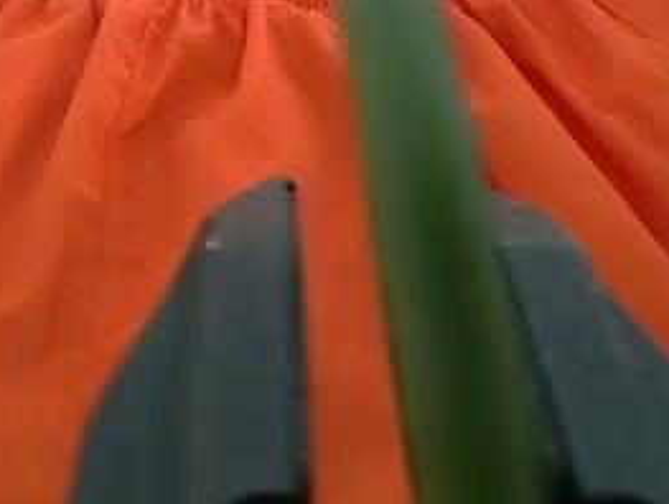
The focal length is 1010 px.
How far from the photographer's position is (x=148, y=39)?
0.839 ft

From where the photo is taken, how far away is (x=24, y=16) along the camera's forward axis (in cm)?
25.9

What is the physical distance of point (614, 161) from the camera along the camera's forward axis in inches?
9.90

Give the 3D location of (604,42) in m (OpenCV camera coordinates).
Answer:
(0.069, -0.054, 0.259)

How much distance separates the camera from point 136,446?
0.224ft

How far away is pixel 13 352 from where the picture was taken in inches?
8.63

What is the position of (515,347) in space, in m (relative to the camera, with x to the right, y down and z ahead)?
(0.013, 0.007, 0.074)

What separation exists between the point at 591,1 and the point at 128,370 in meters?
0.22

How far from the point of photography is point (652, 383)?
0.07 metres

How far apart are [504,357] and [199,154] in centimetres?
17.7

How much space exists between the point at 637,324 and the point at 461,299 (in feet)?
0.04

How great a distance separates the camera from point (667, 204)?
0.25 meters

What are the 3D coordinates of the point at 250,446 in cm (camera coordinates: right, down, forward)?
(-0.6, 1.3, 6.8)

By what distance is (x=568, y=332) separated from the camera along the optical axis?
0.07m

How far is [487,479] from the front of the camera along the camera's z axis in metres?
0.07
